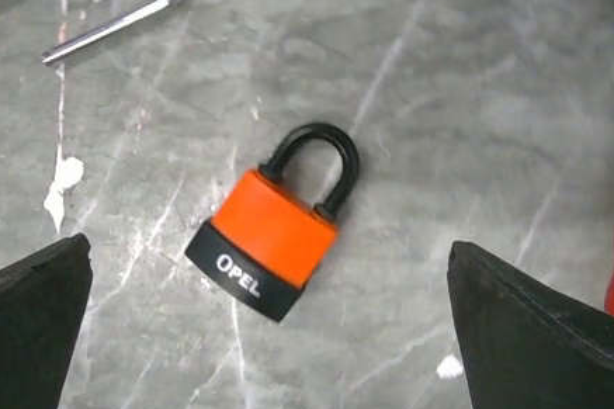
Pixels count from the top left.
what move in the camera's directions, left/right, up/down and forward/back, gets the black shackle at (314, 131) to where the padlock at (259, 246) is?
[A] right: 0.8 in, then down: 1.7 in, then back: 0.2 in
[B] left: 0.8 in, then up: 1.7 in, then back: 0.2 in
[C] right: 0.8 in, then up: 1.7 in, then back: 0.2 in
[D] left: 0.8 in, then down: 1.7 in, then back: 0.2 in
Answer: D
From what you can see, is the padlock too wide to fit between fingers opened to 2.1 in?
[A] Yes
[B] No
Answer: B
